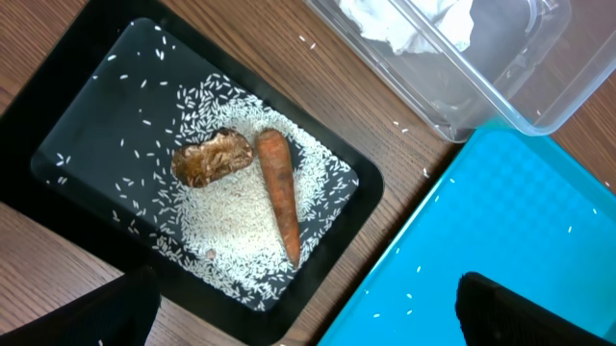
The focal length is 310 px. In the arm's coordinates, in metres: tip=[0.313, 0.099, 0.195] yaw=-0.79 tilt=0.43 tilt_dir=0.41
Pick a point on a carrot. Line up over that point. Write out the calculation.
Carrot: pixel (272, 147)
Spot straight below the gripper: (274, 201)
Gap right in the image ≈ -0.002 m
Gap up in the image ≈ 0.046 m
Image right, in the arm's axes = (cos(yaw), sin(yaw)) = (cos(-0.79), sin(-0.79)) = (0.704, -0.710)
Image up, in the arm's axes = (-sin(yaw), cos(yaw)) = (0.710, 0.704)
Move = gap right · image right + gap up · image up = -0.002 · (0.704, -0.710) + 0.046 · (0.710, 0.704) = (0.031, 0.034) m
Target = tip + move = (0.313, 0.099) + (0.031, 0.034) = (0.344, 0.133) m
Distance to move = √(0.031² + 0.034²) = 0.046 m
Lined up before moving (within 0.02 m)? 0.046 ≥ 0.02, so no
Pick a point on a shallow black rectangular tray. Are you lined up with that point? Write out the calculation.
Shallow black rectangular tray: pixel (41, 102)
Spot straight below the gripper: (274, 201)
Gap right in the image ≈ -0.177 m
Gap up in the image ≈ 0.078 m
Image right, in the arm's axes = (cos(yaw), sin(yaw)) = (cos(-0.79), sin(-0.79)) = (0.704, -0.710)
Image up, in the arm's axes = (-sin(yaw), cos(yaw)) = (0.710, 0.704)
Move = gap right · image right + gap up · image up = -0.177 · (0.704, -0.710) + 0.078 · (0.710, 0.704) = (-0.069, 0.181) m
Target = tip + move = (0.313, 0.099) + (-0.069, 0.181) = (0.244, 0.280) m
Distance to move = √((-0.069)² + 0.181²) = 0.194 m
Lined up (within 0.02 m)? 0.194 ≥ 0.02, so no
